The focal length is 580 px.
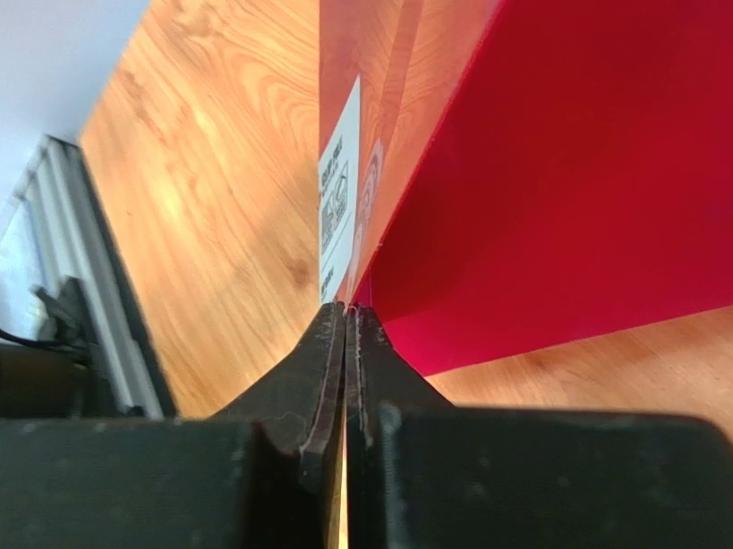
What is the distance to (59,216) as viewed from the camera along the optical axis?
0.510m

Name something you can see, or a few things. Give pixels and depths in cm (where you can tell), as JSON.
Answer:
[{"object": "label", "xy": [343, 177]}, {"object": "red cover", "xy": [693, 137], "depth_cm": 17.7}]

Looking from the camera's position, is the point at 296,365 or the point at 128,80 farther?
the point at 128,80

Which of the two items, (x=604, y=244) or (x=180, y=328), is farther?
(x=180, y=328)

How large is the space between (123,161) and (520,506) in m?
0.483

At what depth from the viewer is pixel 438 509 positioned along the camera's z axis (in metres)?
0.031

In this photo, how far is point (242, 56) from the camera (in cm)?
37.0

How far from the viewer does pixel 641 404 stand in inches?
6.93

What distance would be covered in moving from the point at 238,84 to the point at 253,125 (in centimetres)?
4.3

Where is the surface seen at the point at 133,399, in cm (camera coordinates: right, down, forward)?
(-14.9, 8.0, 36.4)

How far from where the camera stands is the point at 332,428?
8.3 cm

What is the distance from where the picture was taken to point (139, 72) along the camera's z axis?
47.7 centimetres

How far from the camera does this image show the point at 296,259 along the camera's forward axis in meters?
0.292

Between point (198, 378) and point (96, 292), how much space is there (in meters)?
0.158

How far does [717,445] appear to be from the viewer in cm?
3.4

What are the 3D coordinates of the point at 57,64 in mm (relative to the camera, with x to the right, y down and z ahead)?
(-298, -202, 534)

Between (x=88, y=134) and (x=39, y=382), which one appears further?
(x=88, y=134)

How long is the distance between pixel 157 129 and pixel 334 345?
0.368m
